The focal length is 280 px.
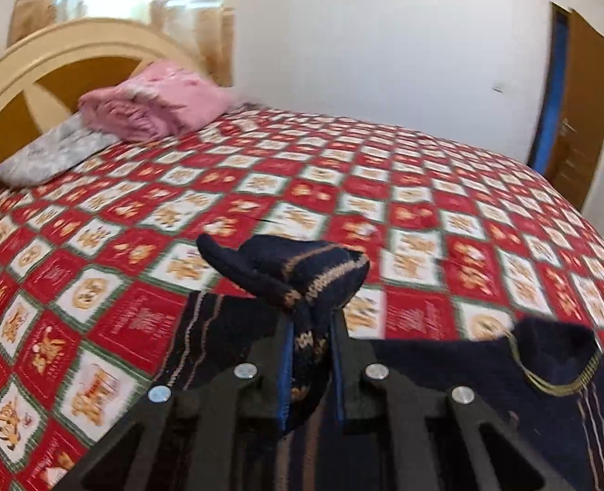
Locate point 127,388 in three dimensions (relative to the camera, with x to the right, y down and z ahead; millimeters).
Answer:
(-141, 114, 174)

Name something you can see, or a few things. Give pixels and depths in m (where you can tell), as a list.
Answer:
- folded pink blanket (154, 100): 0.713 m
- curved headboard (20, 84)

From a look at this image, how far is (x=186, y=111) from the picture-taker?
0.785 metres

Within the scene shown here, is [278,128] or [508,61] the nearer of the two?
[278,128]

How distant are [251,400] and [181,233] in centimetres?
33.1

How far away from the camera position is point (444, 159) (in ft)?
2.650

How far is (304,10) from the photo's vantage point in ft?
4.677

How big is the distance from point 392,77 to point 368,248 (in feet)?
5.832

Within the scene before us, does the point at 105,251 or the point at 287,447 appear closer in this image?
the point at 287,447

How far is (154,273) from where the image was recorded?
0.933ft

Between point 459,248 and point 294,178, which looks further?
point 294,178

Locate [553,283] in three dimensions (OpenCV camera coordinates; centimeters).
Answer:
(39.4, 6.0, 31.0)

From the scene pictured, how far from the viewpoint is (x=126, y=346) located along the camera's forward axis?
0.673 feet

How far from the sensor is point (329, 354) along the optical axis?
3.97 inches

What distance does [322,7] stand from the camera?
1.401 meters

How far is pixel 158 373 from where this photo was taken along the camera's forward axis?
0.190 m

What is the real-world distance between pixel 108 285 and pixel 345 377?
0.295m

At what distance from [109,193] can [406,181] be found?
2.027ft
